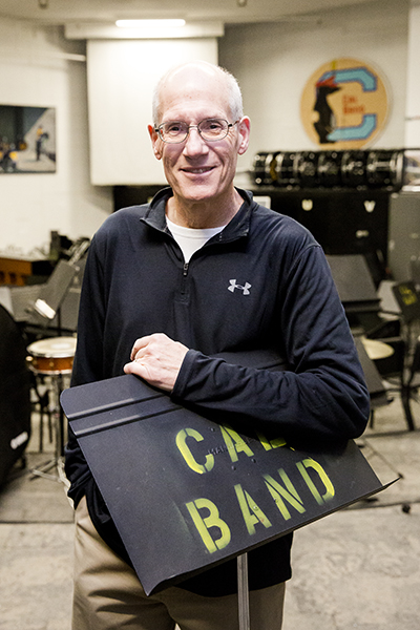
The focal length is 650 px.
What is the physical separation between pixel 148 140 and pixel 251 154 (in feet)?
5.18

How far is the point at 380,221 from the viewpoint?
7199mm

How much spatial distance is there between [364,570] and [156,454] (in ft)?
8.20

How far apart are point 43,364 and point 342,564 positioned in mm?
2042

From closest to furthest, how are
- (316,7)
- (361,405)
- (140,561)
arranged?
(140,561) → (361,405) → (316,7)

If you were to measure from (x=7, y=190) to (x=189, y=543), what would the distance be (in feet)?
27.6

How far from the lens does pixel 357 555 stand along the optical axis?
11.1ft

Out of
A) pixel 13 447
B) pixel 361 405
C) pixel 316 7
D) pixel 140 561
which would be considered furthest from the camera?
pixel 316 7

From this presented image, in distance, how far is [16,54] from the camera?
8688mm

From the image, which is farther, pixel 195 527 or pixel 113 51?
pixel 113 51

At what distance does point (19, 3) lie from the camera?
7.73 m

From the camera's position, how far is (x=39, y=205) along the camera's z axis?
9.06 metres

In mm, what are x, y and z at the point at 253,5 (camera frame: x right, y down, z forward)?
(528, -3749, 7891)

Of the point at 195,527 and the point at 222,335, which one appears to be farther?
the point at 222,335

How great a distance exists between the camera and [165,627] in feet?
4.75

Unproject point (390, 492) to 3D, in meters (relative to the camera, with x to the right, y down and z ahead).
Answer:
(1.13, 1.12, 4.09)

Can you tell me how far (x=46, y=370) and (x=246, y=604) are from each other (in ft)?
9.51

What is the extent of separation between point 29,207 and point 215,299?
26.7ft

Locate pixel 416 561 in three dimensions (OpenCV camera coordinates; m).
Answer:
(1.06, 1.26, 3.33)

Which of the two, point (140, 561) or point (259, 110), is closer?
point (140, 561)

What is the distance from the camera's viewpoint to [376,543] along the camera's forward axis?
351 cm

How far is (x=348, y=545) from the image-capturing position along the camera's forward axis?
3.49 m

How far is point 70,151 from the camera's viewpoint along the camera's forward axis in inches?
367
